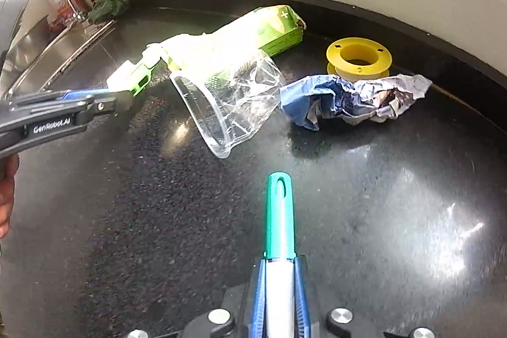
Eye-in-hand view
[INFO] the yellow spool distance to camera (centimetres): 20
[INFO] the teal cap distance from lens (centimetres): 12
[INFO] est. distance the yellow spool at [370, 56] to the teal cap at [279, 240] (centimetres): 18
